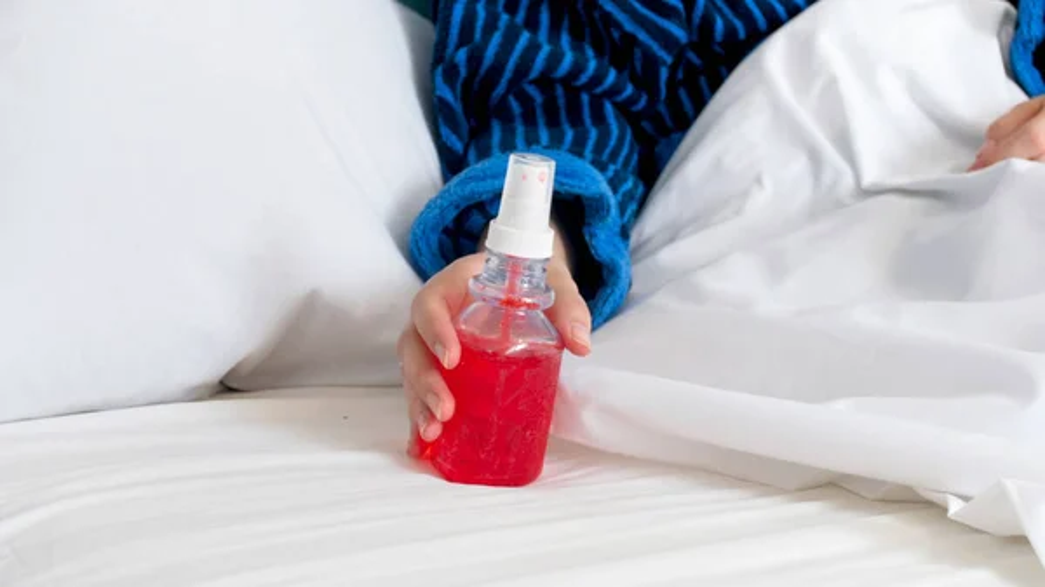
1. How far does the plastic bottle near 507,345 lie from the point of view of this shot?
0.708 m
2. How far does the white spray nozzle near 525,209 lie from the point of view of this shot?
0.684 m
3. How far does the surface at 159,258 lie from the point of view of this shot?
0.761 m
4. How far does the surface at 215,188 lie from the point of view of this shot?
0.778 m
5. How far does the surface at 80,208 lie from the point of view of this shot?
0.744 m
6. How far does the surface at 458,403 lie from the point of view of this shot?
0.716 m
